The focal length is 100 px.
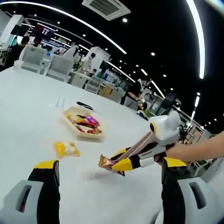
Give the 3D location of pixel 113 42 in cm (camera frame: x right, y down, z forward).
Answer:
(9.0, -283.2, 329.9)

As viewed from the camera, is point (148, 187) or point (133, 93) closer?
point (148, 187)

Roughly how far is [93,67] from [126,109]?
419.6cm

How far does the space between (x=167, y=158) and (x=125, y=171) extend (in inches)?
9.95

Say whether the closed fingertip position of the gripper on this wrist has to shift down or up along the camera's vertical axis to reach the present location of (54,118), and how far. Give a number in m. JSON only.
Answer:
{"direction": "up", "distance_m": 0.028}

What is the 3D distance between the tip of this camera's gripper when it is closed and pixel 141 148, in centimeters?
13.0

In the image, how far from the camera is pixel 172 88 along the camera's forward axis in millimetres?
4641

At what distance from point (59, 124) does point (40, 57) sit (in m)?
1.64

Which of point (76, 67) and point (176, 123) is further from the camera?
point (76, 67)

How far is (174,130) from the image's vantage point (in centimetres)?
19.5

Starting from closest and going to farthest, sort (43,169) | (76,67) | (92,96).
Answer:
(43,169), (92,96), (76,67)

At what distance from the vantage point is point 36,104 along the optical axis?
1.100 feet

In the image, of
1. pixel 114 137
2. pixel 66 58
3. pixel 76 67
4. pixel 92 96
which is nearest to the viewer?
pixel 114 137

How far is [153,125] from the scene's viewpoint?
219 millimetres

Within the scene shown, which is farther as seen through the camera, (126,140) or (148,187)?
(126,140)

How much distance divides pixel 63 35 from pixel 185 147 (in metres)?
6.77

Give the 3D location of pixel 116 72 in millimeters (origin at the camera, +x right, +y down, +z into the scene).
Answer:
(257, -2174, 5236)

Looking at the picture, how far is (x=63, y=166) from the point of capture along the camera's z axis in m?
0.20

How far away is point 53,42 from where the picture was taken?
4.38 meters

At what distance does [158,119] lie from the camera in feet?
0.72

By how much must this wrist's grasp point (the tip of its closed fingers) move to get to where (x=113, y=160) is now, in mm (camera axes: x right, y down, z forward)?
(10, 78, 124)

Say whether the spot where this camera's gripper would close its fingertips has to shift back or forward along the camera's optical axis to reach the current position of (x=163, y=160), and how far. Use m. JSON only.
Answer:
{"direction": "back", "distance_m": 0.028}

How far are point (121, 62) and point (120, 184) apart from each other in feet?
18.76

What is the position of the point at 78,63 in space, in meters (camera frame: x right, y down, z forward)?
(-1.054, -1.576, 2.822)

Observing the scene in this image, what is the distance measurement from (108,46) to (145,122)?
498.4 centimetres

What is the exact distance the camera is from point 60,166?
188 millimetres

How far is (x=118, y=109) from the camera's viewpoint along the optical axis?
111.3 cm
